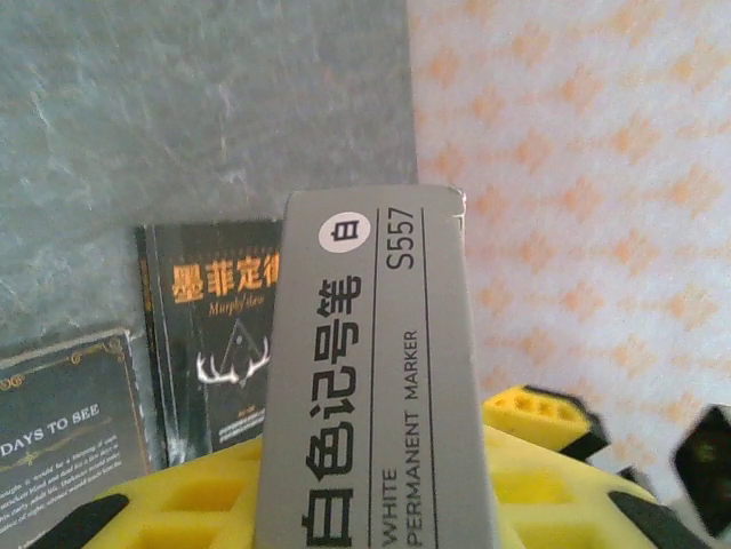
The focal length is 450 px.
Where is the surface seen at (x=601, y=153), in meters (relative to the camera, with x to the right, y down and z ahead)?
(0.317, -0.160, 0.586)

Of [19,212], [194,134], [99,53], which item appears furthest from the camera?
[194,134]

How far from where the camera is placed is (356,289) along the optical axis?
6.9 cm

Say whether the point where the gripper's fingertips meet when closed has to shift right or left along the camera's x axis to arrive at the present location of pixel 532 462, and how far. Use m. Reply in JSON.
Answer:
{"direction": "right", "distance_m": 0.026}

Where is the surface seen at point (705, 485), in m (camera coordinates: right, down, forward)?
(0.147, 0.089, 0.189)

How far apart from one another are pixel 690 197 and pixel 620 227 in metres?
0.081

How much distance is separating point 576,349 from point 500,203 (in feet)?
0.785

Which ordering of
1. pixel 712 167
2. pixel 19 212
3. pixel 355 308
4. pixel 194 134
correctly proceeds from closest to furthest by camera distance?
pixel 355 308, pixel 19 212, pixel 194 134, pixel 712 167

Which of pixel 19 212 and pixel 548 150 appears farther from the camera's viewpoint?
pixel 548 150

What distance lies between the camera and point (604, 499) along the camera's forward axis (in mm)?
61

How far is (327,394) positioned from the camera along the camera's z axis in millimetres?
62

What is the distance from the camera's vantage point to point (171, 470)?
7.3 centimetres

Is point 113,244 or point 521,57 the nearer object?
point 113,244

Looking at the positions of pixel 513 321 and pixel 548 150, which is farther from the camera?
pixel 513 321

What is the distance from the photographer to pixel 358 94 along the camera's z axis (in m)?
0.549

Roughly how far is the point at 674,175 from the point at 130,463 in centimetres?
64.8

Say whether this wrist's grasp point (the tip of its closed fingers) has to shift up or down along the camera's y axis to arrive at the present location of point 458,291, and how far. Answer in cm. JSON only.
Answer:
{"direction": "up", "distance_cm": 3.2}

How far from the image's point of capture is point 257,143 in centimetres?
41.8

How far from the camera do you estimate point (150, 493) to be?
66mm

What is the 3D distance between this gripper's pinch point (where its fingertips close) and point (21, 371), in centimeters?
25.7

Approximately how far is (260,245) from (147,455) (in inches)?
7.40

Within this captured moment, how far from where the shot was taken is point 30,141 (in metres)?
0.269

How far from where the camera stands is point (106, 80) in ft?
0.998

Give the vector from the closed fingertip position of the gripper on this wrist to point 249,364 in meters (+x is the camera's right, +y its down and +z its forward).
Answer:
(-0.099, 0.044, 0.303)

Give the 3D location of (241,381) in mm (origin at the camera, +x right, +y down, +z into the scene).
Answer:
(-103, 92, 390)

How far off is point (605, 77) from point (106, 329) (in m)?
0.626

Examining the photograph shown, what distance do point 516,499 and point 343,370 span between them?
1.38 inches
